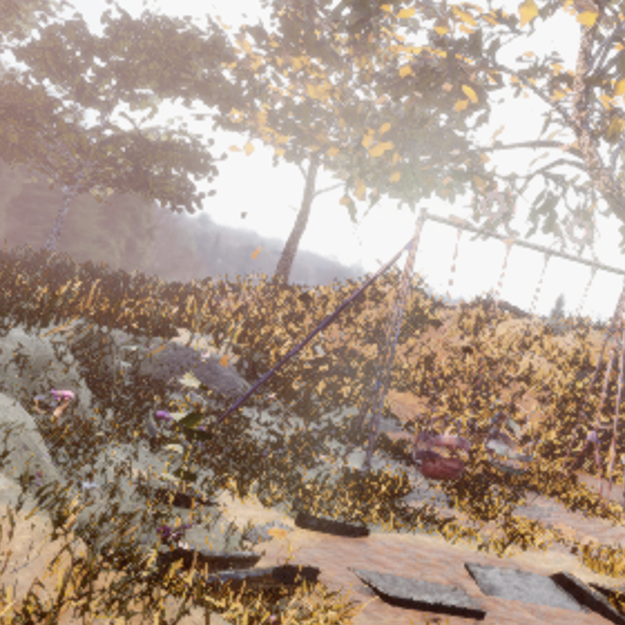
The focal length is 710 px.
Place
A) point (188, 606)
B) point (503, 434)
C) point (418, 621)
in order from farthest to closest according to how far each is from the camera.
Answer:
point (503, 434) → point (418, 621) → point (188, 606)

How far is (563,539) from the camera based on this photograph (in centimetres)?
1480

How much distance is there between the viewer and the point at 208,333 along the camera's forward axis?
90.9ft

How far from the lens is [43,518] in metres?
7.57

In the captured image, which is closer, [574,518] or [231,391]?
[574,518]

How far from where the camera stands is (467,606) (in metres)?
9.60

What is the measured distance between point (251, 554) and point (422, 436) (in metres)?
10.2

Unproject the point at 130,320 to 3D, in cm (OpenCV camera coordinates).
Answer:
(-502, 8, 2262)

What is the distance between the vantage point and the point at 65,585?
617 centimetres

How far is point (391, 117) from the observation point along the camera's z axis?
50.8 m

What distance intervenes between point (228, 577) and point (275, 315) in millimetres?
24265

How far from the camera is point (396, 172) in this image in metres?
31.7

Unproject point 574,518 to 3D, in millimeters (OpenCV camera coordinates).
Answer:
(6326, 4896, 16766)

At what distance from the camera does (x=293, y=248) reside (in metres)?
54.7

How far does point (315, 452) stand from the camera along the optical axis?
1571 cm

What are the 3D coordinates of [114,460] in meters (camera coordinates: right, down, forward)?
(-3.08, 2.37, 13.21)

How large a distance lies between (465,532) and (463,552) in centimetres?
85

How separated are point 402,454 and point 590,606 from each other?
9020 millimetres

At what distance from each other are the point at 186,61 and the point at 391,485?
4033 cm

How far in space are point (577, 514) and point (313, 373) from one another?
12.0 m

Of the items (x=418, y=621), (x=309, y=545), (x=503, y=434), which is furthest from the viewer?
(x=503, y=434)

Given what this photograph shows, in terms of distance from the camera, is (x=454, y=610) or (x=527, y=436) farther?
(x=527, y=436)
